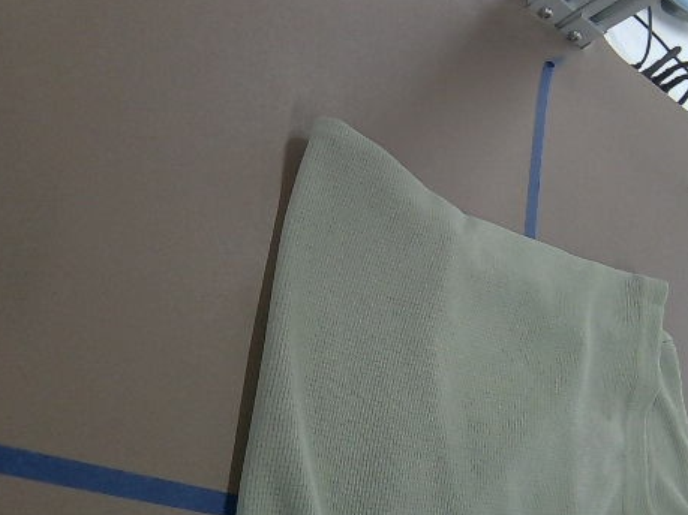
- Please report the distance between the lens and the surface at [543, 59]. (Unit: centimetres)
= 51.1
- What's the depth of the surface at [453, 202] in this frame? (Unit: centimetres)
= 42.4
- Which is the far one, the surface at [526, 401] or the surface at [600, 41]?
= surface at [600, 41]
